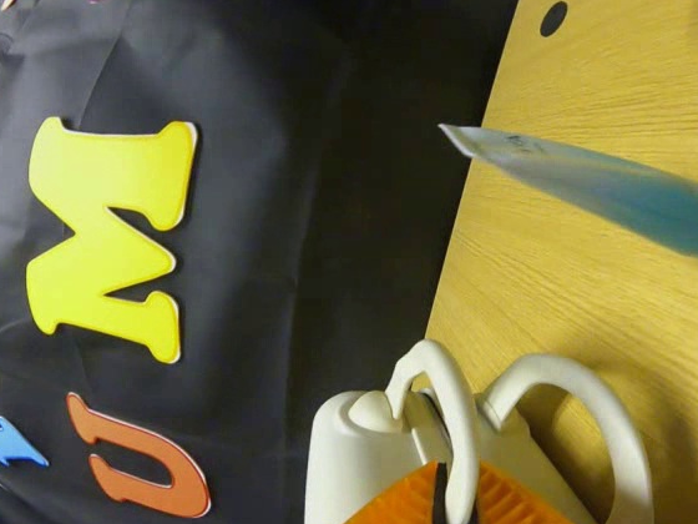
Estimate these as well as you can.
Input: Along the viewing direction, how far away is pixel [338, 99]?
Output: 44.3 cm
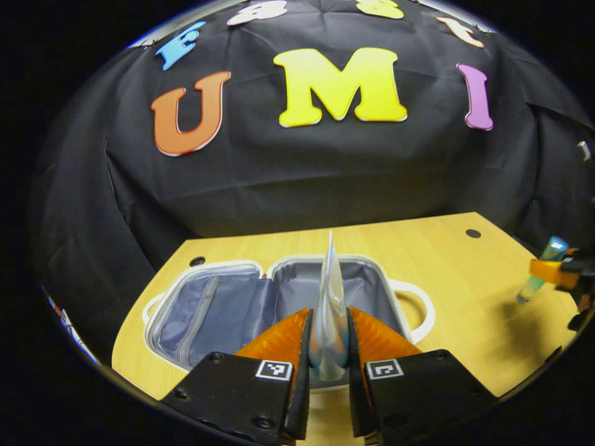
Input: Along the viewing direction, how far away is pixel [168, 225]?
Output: 60.4 cm
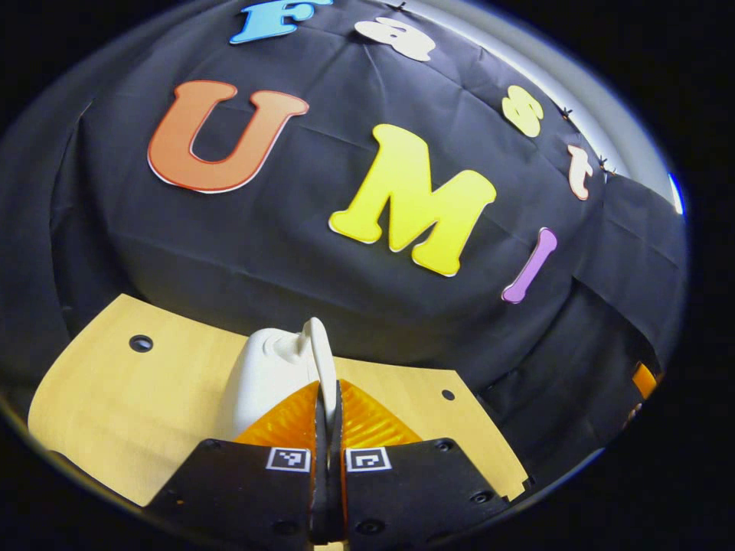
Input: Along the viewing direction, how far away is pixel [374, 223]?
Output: 47.1 cm
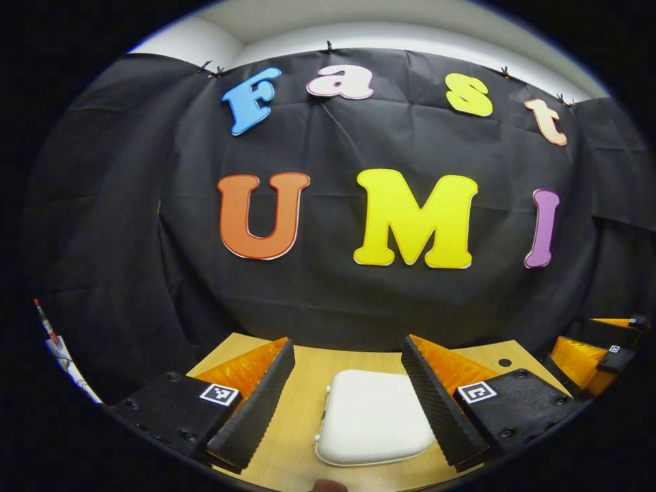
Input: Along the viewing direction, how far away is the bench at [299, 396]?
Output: 37.4 cm
